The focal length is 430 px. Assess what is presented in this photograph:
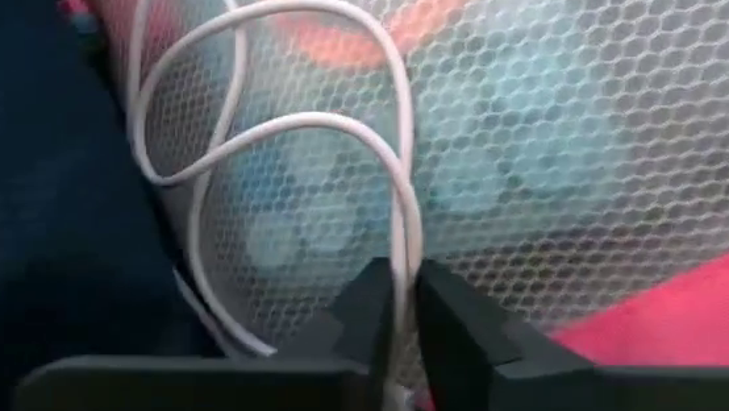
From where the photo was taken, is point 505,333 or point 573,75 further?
point 573,75

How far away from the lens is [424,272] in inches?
3.69

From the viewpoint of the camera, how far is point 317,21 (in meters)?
0.121

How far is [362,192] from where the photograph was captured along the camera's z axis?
0.120 meters

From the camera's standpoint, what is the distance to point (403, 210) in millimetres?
102

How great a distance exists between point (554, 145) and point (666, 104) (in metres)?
0.024

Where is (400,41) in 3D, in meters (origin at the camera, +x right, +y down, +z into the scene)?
(0.009, -0.043, 0.111)

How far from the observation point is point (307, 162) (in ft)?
0.410

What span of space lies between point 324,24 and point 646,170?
90 mm

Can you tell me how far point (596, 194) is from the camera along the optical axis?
0.098m

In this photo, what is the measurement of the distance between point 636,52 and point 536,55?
0.068ft

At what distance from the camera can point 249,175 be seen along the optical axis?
13.3 centimetres

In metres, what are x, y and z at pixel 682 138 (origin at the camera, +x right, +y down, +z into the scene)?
(0.070, -0.015, 0.092)

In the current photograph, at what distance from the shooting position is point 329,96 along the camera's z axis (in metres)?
0.122

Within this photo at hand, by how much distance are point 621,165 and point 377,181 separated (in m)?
0.059

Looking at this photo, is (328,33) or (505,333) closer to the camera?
(505,333)

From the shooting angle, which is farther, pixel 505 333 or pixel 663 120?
pixel 663 120

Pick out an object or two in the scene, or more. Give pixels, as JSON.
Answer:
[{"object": "looped white cable", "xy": [271, 123]}]
